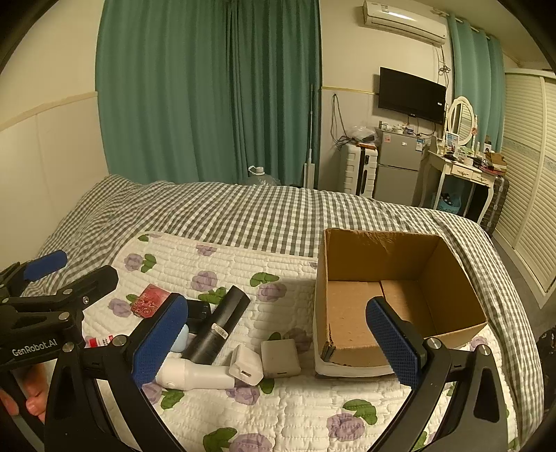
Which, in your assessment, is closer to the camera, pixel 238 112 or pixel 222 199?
pixel 222 199

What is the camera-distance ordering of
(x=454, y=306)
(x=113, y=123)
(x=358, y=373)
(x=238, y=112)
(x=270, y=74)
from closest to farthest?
(x=358, y=373), (x=454, y=306), (x=113, y=123), (x=270, y=74), (x=238, y=112)

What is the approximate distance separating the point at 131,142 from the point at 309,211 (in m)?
1.10

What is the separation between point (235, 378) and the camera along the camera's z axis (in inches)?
8.56

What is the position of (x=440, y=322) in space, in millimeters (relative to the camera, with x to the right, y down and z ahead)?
(267, 148, 255)

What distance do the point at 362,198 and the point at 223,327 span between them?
1.613 ft

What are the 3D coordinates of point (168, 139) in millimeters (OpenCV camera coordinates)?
(-734, -626, 1208)

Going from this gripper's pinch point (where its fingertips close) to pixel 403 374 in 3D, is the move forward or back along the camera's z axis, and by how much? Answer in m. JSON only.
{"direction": "back", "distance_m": 0.068}

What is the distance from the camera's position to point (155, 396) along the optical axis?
16.8 centimetres

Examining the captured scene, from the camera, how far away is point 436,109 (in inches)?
55.82

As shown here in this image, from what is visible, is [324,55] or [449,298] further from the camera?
[324,55]

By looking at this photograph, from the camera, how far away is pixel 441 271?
28.5cm

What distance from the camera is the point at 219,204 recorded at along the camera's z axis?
0.56 m

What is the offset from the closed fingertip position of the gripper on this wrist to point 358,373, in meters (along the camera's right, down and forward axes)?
(0.091, 0.125, 0.066)

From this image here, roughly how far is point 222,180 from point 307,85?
1.32m

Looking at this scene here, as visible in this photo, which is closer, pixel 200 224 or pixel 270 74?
pixel 200 224

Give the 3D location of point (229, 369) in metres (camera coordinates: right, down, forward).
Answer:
(-0.058, 0.162, 0.214)

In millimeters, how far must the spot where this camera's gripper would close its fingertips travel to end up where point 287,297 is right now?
232

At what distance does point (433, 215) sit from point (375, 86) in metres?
1.78

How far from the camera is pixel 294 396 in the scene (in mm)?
205

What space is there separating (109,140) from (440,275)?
134.2cm

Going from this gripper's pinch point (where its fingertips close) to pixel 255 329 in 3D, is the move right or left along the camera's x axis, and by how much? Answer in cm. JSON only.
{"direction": "left", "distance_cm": 3.6}

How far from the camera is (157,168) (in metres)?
1.19

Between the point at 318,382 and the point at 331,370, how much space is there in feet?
0.17

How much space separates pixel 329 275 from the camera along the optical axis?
0.36 m

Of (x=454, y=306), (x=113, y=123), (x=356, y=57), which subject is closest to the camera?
(x=454, y=306)

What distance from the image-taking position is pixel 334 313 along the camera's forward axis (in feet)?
1.03
